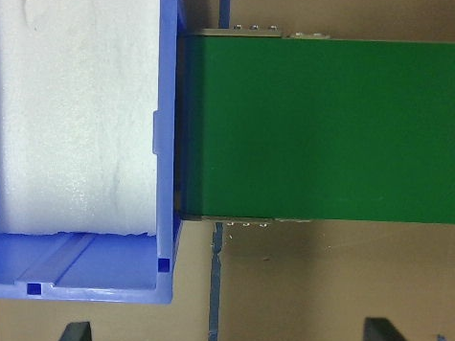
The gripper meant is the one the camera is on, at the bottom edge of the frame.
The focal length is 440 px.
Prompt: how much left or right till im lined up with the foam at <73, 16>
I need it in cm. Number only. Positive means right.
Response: -11.6

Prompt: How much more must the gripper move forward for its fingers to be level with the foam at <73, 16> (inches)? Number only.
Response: 10.0

